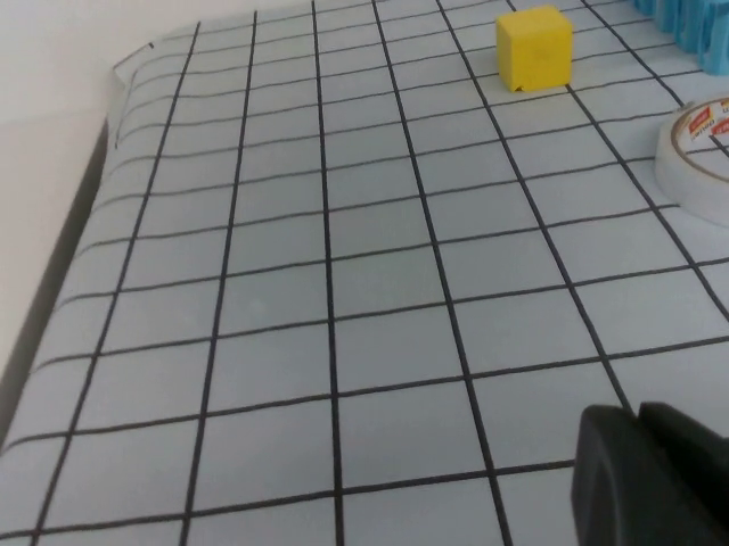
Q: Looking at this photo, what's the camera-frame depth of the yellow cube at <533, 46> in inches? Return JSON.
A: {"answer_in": 17.6}
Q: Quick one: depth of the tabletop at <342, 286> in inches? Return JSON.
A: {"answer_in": 13.2}
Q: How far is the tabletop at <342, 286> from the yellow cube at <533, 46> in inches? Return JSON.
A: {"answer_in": 8.8}
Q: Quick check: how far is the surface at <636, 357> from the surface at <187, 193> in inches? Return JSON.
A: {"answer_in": 10.9}
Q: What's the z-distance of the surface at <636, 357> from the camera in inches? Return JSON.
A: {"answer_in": 10.9}
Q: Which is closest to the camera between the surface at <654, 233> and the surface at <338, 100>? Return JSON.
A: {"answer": "surface at <654, 233>"}
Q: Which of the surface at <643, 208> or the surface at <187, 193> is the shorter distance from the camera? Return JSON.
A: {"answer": "surface at <643, 208>"}
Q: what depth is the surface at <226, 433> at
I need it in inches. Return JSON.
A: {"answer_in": 10.6}
